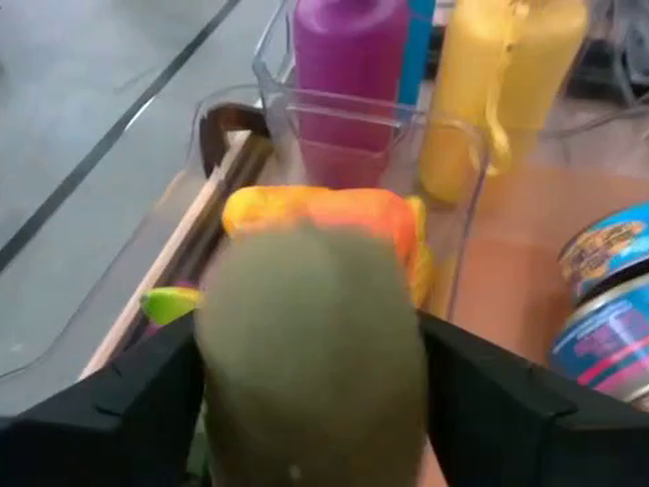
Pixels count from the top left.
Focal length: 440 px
The gripper's remaining advance to be level with the can at <632, 244> is 0.106 metres.
To bring the tool in line with the can at <632, 244>, nudge it right.
